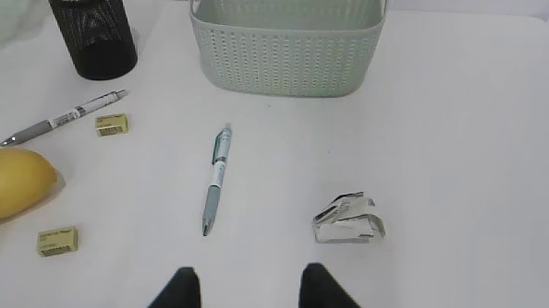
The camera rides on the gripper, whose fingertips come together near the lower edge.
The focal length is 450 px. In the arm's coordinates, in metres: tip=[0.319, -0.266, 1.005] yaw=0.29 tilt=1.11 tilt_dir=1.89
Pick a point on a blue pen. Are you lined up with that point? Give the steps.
Blue pen: at (217, 176)
Going straight down, the gripper lands: below the image
Error right in the image ≈ -0.040 m
Error up in the image ≈ 0.239 m
Image right, in the arm's axes = (cos(yaw), sin(yaw)) = (cos(0.29), sin(0.29)) = (0.958, 0.286)
Image up, in the arm's axes = (-sin(yaw), cos(yaw)) = (-0.286, 0.958)
Move = error right × image right + error up × image up = -0.040 × (0.958, 0.286) + 0.239 × (-0.286, 0.958) = (-0.107, 0.218) m
Goal = tip + move = (0.319, -0.266) + (-0.107, 0.218) = (0.212, -0.048) m
Length of the move = √((-0.107)² + 0.218²) = 0.243 m
Lined up (within 0.02 m)? 0.243 ≥ 0.02, so no
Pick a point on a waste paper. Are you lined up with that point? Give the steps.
Waste paper: at (347, 220)
Going straight down, the gripper lands: below the image
Error right in the image ≈ 0.076 m
Error up in the image ≈ 0.182 m
Image right, in the arm's axes = (cos(yaw), sin(yaw)) = (cos(0.29), sin(0.29)) = (0.958, 0.286)
Image up, in the arm's axes = (-sin(yaw), cos(yaw)) = (-0.286, 0.958)
Move = error right × image right + error up × image up = 0.076 × (0.958, 0.286) + 0.182 × (-0.286, 0.958) = (0.021, 0.196) m
Goal = tip + move = (0.319, -0.266) + (0.021, 0.196) = (0.340, -0.070) m
Length of the move = √(0.021² + 0.196²) = 0.197 m
Lined up (within 0.02 m)? 0.197 ≥ 0.02, so no
